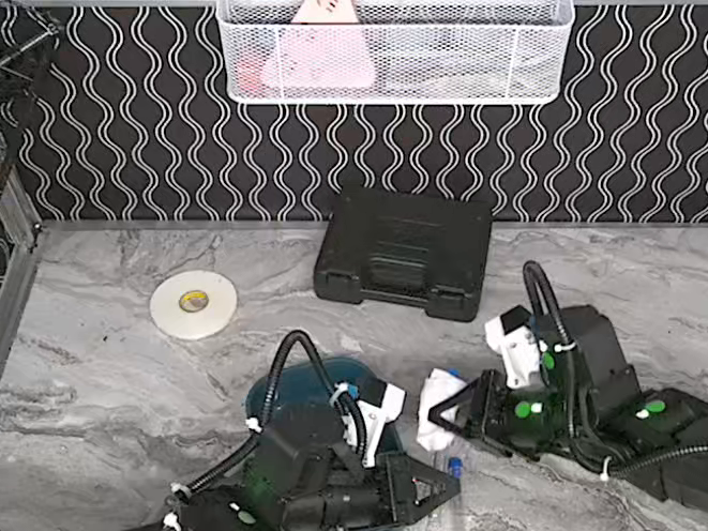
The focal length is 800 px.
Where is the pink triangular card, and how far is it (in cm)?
(326, 47), 88.0 cm
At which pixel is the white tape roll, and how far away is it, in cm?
(192, 304), 113.6 cm
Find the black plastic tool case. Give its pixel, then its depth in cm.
(431, 254), 113.1 cm
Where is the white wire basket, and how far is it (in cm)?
(296, 34), 91.3 cm
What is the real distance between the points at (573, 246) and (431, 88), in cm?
41.2
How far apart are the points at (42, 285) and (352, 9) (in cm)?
60.7
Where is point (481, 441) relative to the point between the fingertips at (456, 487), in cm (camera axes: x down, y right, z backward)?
-5.7, 1.6, 6.2
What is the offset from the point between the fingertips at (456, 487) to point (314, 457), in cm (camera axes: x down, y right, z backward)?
-5.7, -13.4, 14.4
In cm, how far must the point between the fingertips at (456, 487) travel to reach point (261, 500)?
21.9
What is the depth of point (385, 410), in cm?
78.1
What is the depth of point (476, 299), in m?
1.073
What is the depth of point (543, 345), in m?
0.673
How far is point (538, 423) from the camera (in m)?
0.723
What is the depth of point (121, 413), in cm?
102.3
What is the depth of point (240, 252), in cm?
120.8
